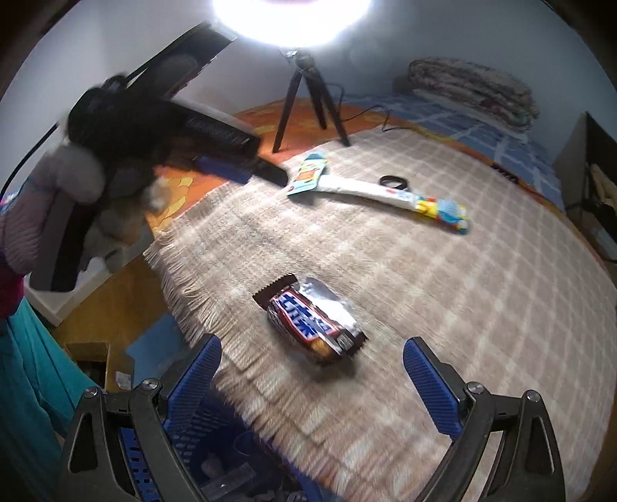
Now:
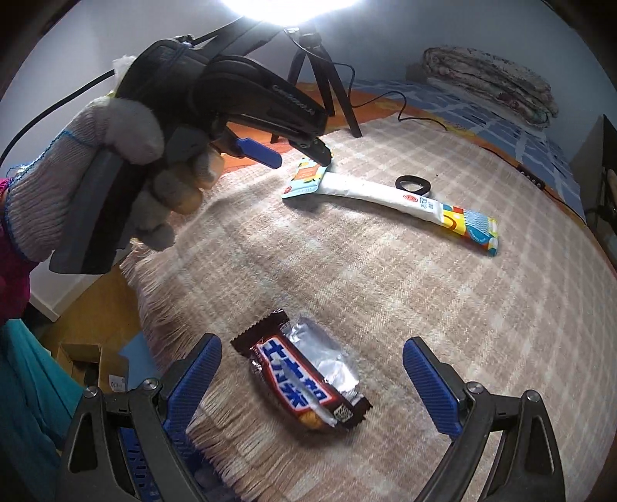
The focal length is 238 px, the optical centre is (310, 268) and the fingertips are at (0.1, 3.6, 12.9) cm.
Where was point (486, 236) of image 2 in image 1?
[456, 219]
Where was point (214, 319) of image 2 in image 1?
[236, 285]
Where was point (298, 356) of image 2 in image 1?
[307, 302]
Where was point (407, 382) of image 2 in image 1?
[394, 324]
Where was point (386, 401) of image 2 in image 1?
[380, 339]
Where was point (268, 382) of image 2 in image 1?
[284, 323]
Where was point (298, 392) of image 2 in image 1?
[309, 325]
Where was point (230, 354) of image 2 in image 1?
[250, 309]
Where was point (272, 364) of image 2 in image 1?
[287, 309]
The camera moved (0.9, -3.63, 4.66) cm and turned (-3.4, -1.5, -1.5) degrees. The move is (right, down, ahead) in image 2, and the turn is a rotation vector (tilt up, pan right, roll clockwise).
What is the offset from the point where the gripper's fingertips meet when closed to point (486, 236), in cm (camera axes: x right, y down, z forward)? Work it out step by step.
In image 1: (456, 219)
Lens distortion: too large to triangulate
Estimated depth ≈ 17.9 cm
Right of the camera ≈ 16.8 cm
Down from the camera ≈ -3.0 cm
From the fingertips = (right, down, depth) − fingertips = (16.8, -3.0, 17.9) − (0.1, 3.6, 12.9) = (16.7, -6.6, 5.0) cm
Between the fingers? no
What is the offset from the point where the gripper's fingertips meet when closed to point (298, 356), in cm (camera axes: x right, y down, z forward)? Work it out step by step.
In image 1: (307, 302)
Lens distortion: small
Corrected for the turn = (307, 302) rotated by (3.4, 1.5, 1.5) degrees = (313, 288)
Parallax in y = 288 − 356 = -68 px
Pixels from centre = 288 − 268 = 20 px
Depth = (focal length × move down − pixels from centre × move ahead) / parallax = (238 × (-3.63) − 20 × 4.66) / (-68) = (-863.94 − 93.2) / (-68) = -957.14 / (-68) = 14.1 cm
Right of the camera ≈ -0.7 cm
Down from the camera ≈ 5.5 cm
From the fingertips = (right, down, depth) − fingertips = (-0.7, 5.5, 14.1) − (0.1, 3.6, 12.9) = (-0.8, 1.9, 1.2) cm
Between the fingers? no
